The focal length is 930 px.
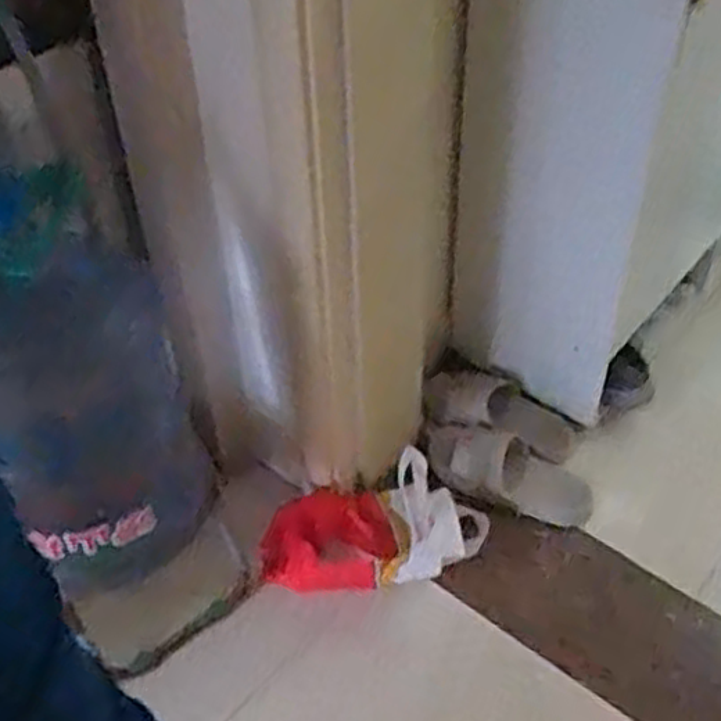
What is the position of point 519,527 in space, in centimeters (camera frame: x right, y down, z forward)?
(25.4, 26.7, 147.3)

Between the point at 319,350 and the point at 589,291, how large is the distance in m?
0.563

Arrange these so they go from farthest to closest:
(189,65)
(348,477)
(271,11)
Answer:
1. (348,477)
2. (189,65)
3. (271,11)

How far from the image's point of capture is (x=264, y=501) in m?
1.455

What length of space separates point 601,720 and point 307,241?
0.761 metres

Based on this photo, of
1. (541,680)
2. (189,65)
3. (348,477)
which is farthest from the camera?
(348,477)

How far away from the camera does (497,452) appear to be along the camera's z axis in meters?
1.551

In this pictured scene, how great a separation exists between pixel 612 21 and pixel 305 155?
484 millimetres

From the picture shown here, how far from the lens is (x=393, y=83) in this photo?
4.764ft

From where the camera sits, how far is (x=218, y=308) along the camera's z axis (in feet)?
4.506

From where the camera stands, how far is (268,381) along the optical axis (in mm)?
1387

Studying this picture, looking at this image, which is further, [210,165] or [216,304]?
[216,304]

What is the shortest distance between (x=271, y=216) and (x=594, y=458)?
77.5 centimetres

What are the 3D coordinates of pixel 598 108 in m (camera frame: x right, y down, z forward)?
(0.352, -0.373, 1.339)

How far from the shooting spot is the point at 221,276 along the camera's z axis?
131.5 cm

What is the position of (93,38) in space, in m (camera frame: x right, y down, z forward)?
(-0.305, -0.370, 1.084)

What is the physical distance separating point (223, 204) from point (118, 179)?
5.11 inches

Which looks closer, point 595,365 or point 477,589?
point 477,589

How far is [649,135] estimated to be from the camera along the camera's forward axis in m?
1.311

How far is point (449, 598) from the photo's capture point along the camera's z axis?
137.7cm

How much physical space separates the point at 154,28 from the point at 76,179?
0.212 m

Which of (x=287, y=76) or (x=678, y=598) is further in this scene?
(x=678, y=598)

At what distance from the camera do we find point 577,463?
158.3 cm
